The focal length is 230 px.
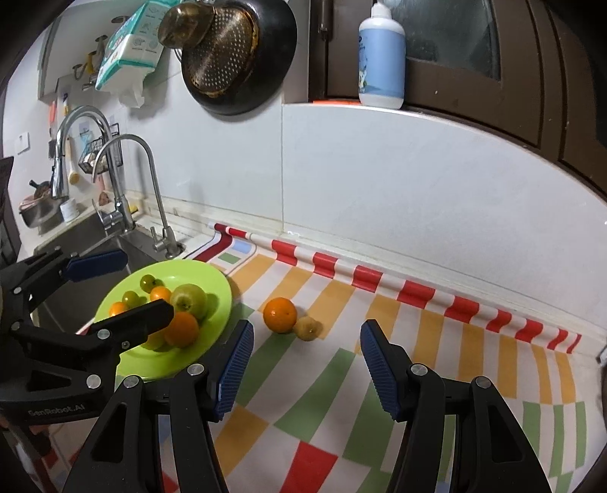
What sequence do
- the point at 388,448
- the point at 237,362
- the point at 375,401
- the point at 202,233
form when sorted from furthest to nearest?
the point at 202,233 → the point at 375,401 → the point at 388,448 → the point at 237,362

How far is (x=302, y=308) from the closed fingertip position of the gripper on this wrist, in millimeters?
178

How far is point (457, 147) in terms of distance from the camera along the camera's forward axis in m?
0.202

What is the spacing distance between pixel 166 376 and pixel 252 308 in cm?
14.6

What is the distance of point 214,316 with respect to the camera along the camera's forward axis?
26.5 centimetres

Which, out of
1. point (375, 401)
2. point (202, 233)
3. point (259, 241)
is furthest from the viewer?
point (202, 233)

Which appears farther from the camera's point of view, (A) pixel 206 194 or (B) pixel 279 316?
(A) pixel 206 194

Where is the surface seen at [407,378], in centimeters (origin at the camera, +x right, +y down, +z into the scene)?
(3.6, 4.3, 7.1)

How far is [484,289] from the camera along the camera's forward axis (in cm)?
26.1

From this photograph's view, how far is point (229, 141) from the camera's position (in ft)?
1.125

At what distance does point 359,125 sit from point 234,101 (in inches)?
7.23

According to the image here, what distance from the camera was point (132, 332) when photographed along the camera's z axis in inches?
3.50

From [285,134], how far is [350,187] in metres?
0.120

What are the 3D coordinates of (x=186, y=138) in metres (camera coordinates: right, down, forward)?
(-0.246, -0.250, 0.384)

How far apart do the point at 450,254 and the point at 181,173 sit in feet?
1.765

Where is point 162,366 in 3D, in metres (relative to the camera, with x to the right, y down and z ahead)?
(-0.156, 0.114, 0.198)

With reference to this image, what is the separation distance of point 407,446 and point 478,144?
28.5cm

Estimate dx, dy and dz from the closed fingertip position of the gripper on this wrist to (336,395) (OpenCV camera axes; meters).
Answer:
(0.028, 0.098, 0.075)

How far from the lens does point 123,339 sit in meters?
0.082

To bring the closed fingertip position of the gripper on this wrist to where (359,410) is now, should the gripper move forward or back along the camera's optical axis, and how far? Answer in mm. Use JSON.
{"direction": "forward", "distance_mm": 61}

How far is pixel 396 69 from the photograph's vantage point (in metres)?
0.195

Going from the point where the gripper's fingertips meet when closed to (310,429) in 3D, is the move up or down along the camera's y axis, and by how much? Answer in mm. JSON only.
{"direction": "down", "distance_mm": 119}

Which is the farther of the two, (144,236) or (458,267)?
(144,236)

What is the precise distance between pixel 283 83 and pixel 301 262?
0.910ft

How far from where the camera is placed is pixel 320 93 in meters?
0.300

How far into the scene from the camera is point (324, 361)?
0.239 m

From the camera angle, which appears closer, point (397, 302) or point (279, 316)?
point (279, 316)
